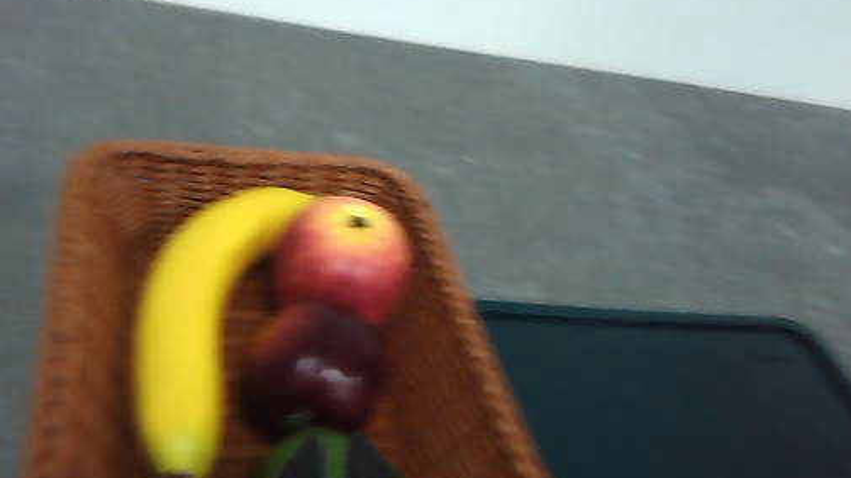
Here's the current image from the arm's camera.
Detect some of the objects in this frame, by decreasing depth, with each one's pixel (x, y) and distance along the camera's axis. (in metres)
1. red apple: [348, 253], 0.369 m
2. red apple: [319, 363], 0.328 m

